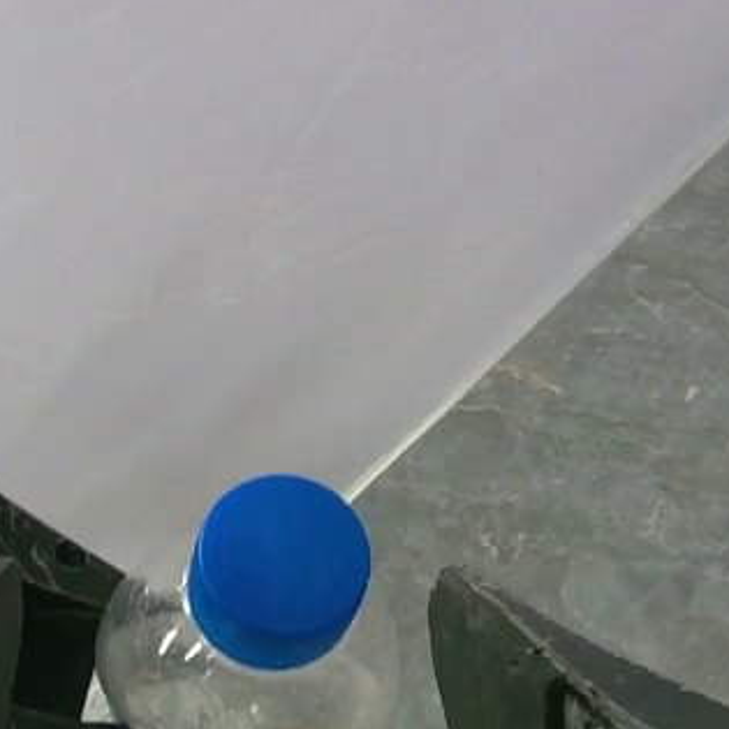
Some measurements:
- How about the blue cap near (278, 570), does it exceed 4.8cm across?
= Nope
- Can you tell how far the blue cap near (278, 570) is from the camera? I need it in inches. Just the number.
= 5.9
